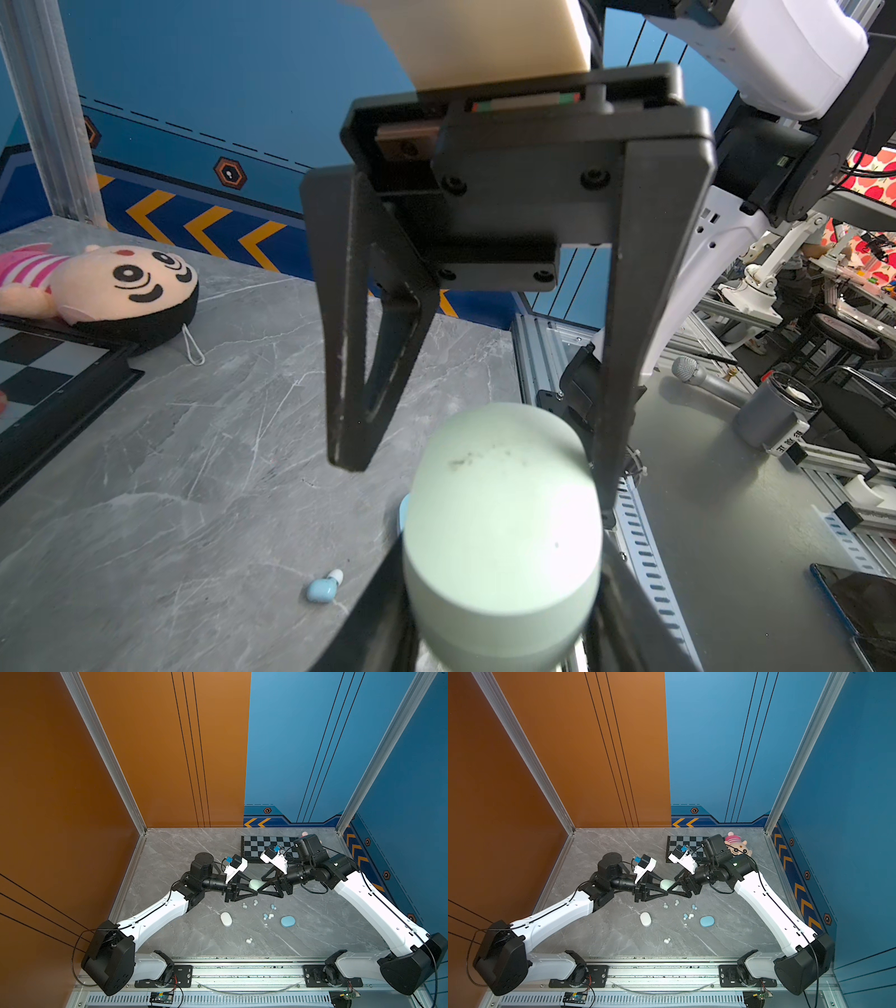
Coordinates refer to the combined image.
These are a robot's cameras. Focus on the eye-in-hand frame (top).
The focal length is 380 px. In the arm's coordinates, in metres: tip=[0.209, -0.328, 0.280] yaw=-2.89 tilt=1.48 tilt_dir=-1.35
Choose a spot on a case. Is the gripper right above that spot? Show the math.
Case: at (502, 523)
Where the gripper would land: (498, 546)
Offset right in the picture ≈ -0.006 m
Offset up in the picture ≈ -0.009 m, after correcting for the viewing angle (in raw pixels, the point is above the landing spot)
Picture right, in the arm's axes = (cos(yaw), sin(yaw)) = (cos(-2.89), sin(-2.89)) = (-0.969, -0.249)
Picture up, in the arm's axes = (-sin(yaw), cos(yaw)) = (0.249, -0.969)
Move = offset right × picture right + offset up × picture up = -0.006 × (-0.969, -0.249) + (-0.009) × (0.249, -0.969) = (0.004, 0.010) m
New position = tip + move = (0.209, -0.328) + (0.004, 0.010) = (0.213, -0.318) m
Length of the move = √(0.004² + 0.010²) = 0.011 m
Lined up (within 0.02 m)? 0.011 < 0.02, so yes
